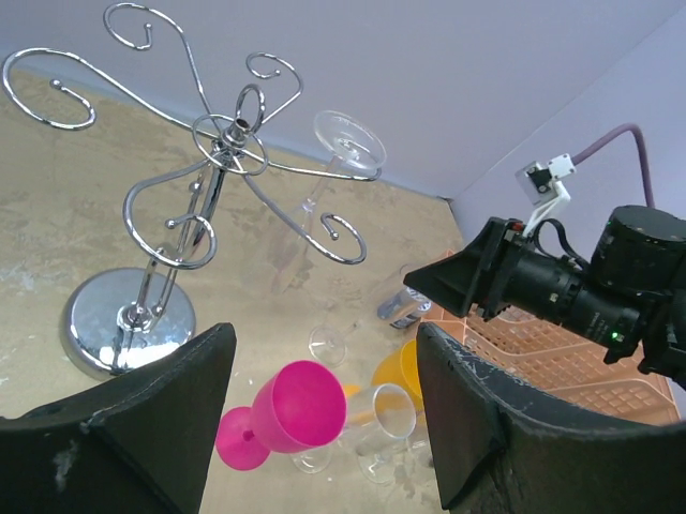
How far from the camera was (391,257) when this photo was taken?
0.87m

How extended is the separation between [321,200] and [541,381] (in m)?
0.55

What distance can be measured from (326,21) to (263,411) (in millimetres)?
606

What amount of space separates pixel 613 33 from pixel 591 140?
0.21 metres

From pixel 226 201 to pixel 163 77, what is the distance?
0.24 m

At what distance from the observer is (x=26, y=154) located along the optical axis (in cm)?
54.1

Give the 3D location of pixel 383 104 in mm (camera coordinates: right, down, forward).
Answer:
(71, -318, 846)

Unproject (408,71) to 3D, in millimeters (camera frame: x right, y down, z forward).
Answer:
(115, -362, 791)

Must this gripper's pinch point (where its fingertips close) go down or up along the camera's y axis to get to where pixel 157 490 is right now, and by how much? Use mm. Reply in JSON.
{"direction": "down", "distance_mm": 23}

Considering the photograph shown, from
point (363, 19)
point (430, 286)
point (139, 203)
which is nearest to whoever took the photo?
point (430, 286)

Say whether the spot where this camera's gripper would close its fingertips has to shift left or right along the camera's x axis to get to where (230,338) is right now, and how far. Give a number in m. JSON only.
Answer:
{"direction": "left", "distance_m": 0.032}

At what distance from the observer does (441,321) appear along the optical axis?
29.69 inches

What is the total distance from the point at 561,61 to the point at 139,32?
786mm

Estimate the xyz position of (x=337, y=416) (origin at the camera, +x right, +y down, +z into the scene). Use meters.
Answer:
(-0.012, 0.158, 0.424)

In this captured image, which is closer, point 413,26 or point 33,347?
point 33,347

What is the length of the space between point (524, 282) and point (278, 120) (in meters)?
0.62

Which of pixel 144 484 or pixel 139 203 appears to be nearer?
pixel 144 484

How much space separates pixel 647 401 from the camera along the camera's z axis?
2.070ft

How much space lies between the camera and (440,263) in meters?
0.42

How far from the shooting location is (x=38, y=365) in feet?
1.41

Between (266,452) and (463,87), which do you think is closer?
(266,452)

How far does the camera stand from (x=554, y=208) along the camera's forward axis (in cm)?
37.2

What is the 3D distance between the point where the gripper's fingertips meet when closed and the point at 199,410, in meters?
0.05

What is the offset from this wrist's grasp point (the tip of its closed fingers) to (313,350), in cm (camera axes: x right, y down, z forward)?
(-4.5, 11.3, 49.1)

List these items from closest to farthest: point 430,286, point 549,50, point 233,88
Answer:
1. point 430,286
2. point 233,88
3. point 549,50

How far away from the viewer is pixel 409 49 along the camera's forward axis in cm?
75.0

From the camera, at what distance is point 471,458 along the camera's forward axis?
8.5cm
